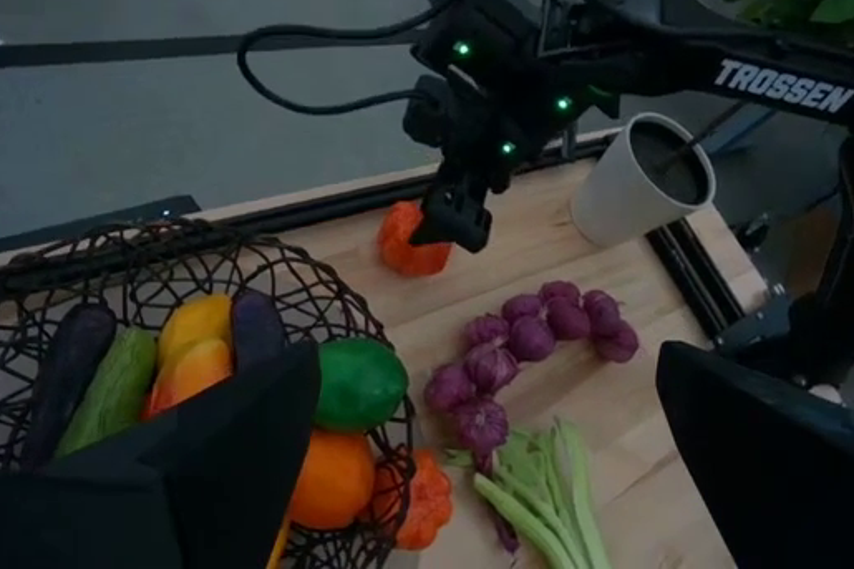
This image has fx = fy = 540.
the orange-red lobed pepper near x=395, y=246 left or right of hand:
left
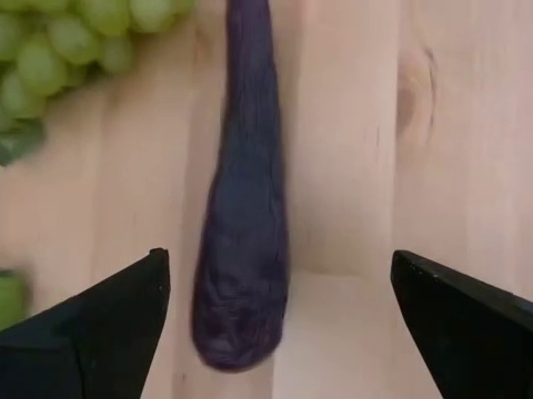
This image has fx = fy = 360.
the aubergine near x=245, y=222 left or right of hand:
left
